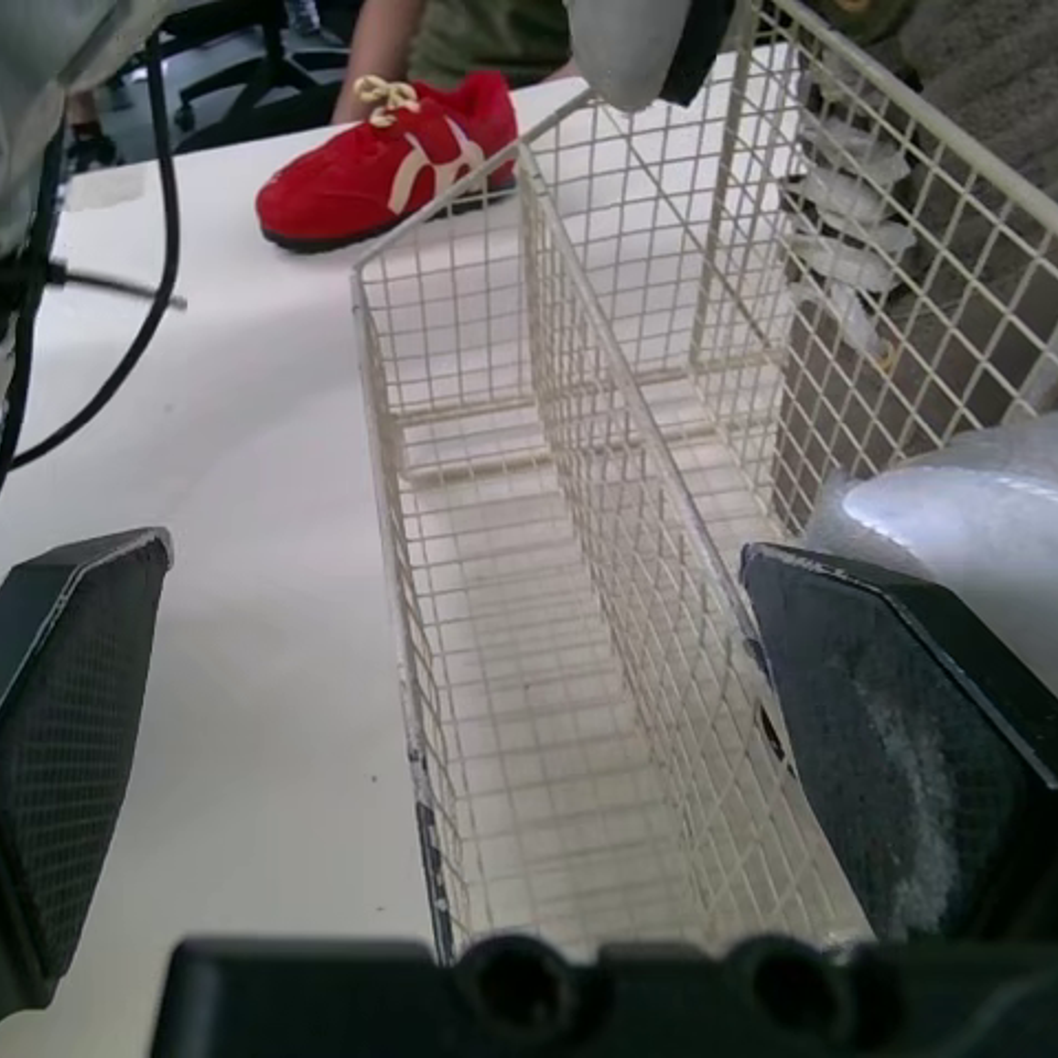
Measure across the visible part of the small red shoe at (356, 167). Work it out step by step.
Actual size ≈ 17.8 cm
Edges: (265, 233), (490, 73)
Size in the image = sqrt((490 - 265)^2 + (233 - 73)^2) = 276 px
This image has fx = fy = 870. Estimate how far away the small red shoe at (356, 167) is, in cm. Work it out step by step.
Distance from the camera = focal length * actual size / size in the image = 870 * 17.8 / 276 = 56.1 cm
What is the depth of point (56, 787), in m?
0.07
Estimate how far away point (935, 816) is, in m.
0.07
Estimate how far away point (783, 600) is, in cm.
9.3
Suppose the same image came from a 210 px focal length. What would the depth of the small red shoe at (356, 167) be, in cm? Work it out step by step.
Distance from the camera = focal length * actual size / size in the image = 210 * 17.8 / 276 = 13.5 cm
